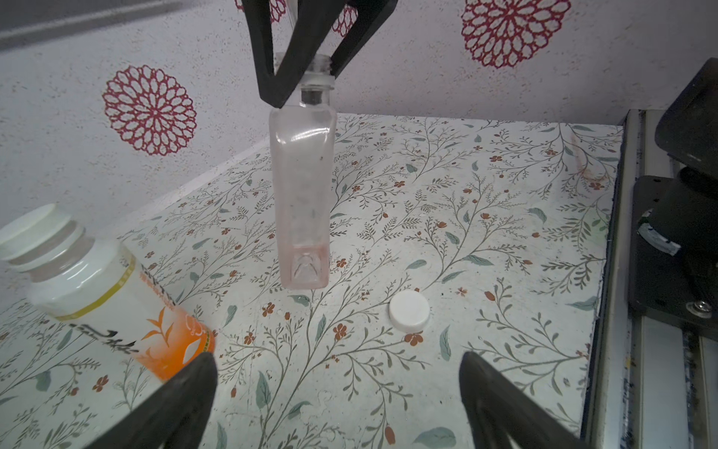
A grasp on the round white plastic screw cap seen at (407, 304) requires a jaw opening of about 0.040 m.
